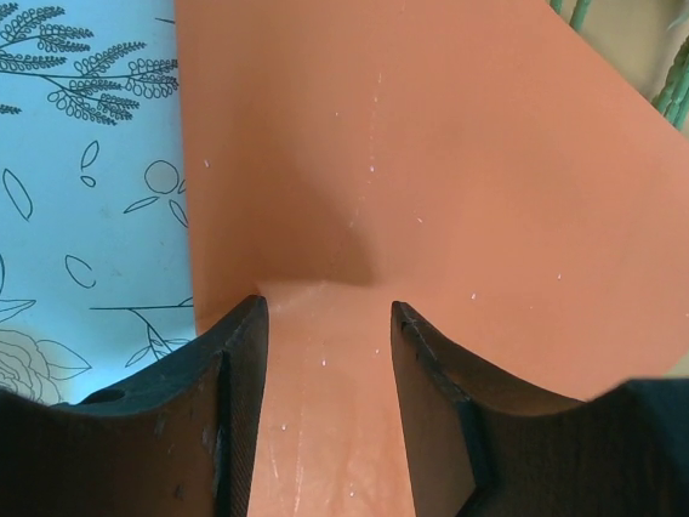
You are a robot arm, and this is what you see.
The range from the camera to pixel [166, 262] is 14 cm.
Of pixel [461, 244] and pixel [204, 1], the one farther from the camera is pixel [461, 244].
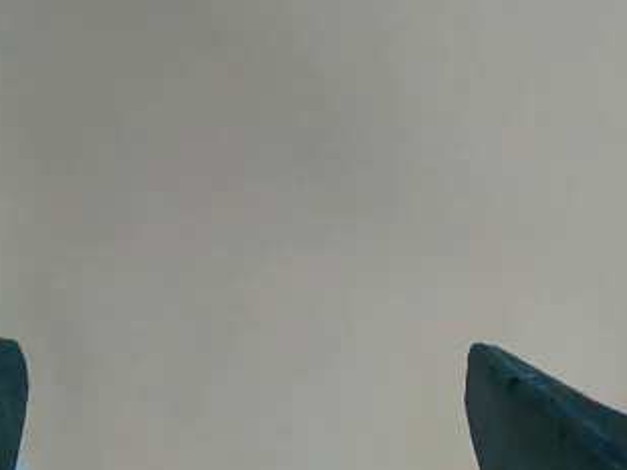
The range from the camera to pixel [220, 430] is 23 cm.
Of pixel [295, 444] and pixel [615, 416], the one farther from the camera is pixel [295, 444].
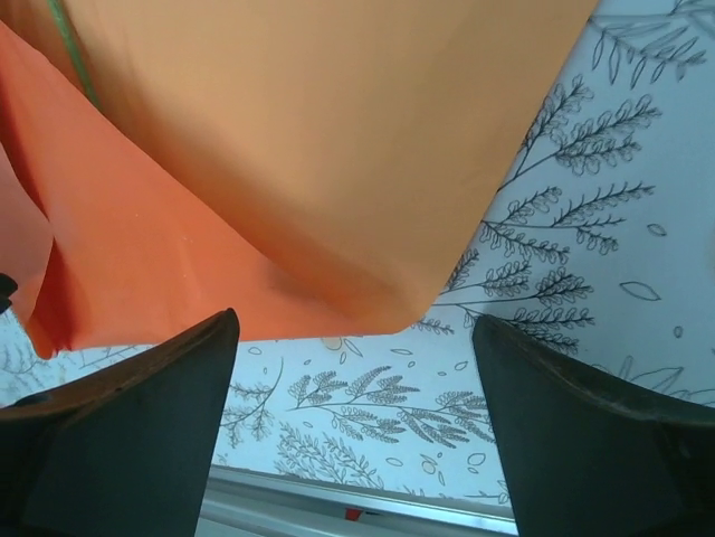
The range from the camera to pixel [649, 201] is 11 cm.
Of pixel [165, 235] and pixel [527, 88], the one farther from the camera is pixel [165, 235].
